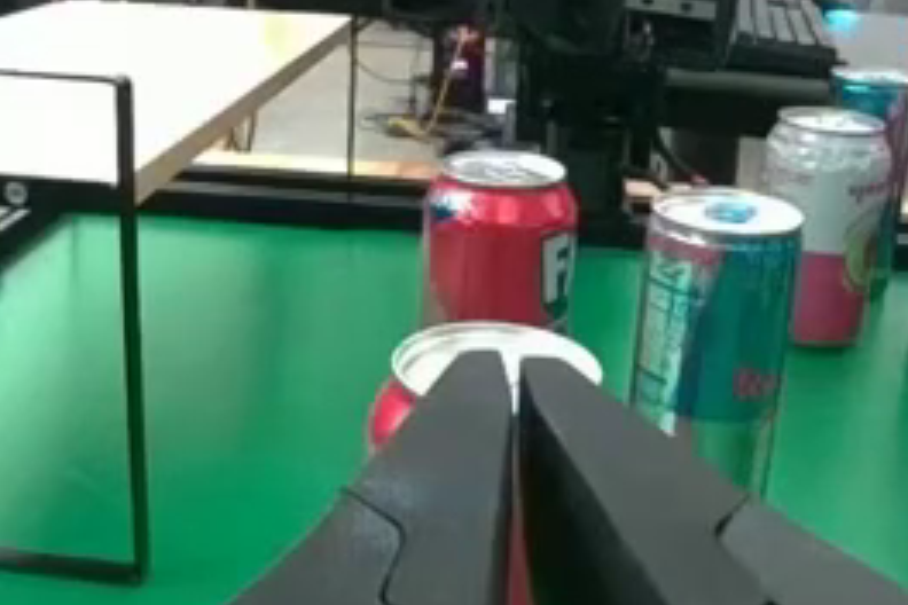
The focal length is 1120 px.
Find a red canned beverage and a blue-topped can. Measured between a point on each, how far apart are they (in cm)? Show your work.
Red canned beverage: pixel (496, 197), depth ≈ 45.4 cm
Blue-topped can: pixel (720, 280), depth ≈ 37.2 cm
Gap across the image ≈ 7.4 cm
Depth gap = 45.4 - 37.2 = 8.2 cm
Total distance = √(gap across the image² + depth gap²) = √(7.4² + 8.2²) = 11.0 cm
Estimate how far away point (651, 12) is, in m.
0.577
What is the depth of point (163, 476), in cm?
46.3
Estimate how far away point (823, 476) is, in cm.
48.2
